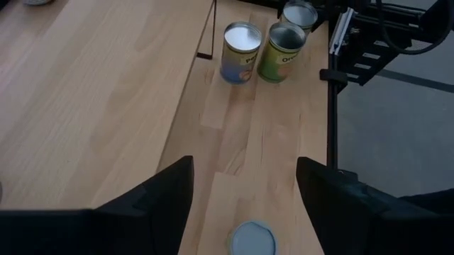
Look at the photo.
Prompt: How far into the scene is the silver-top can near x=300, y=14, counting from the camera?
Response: It's roughly 43.5 centimeters from the lens.

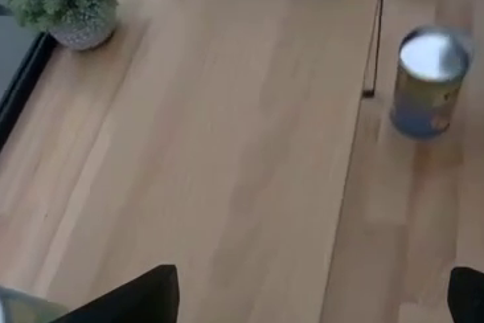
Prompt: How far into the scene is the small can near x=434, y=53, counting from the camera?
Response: It's roughly 40.1 centimeters from the lens.

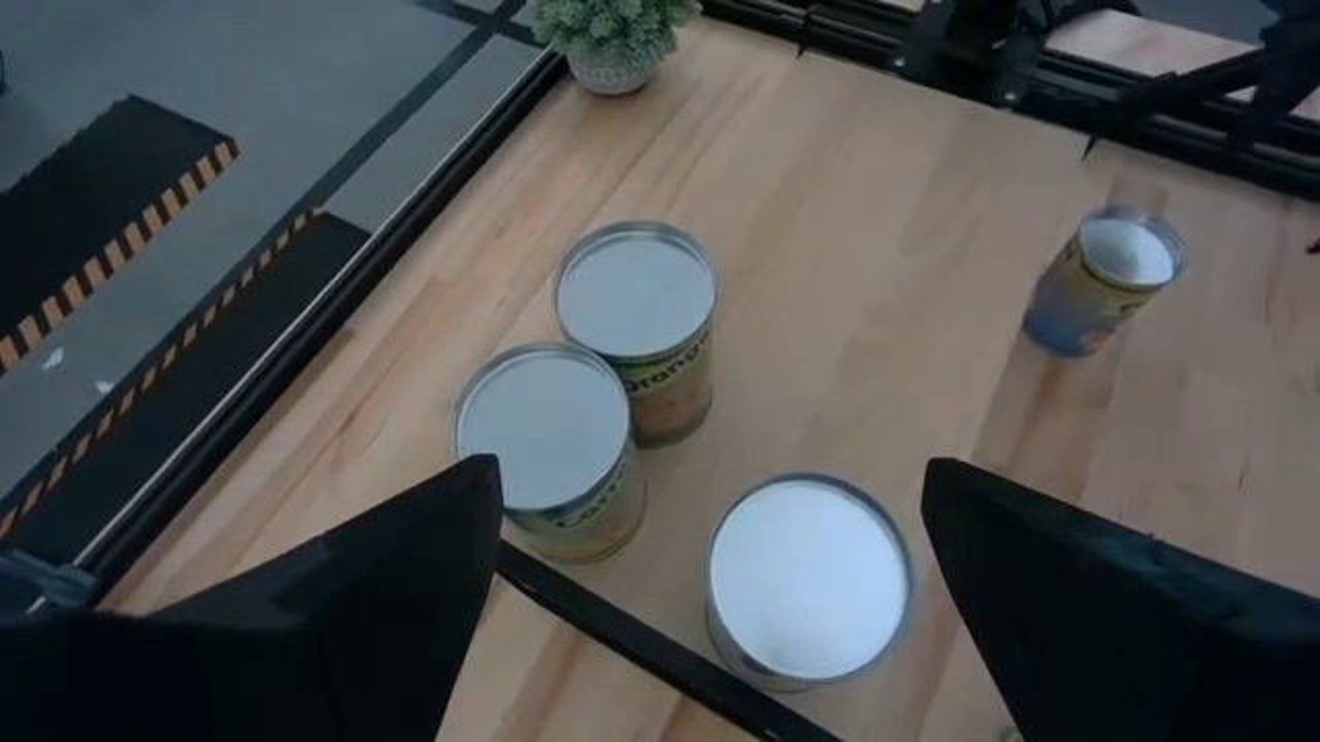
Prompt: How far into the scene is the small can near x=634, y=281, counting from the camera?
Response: It's roughly 27.9 centimeters from the lens.

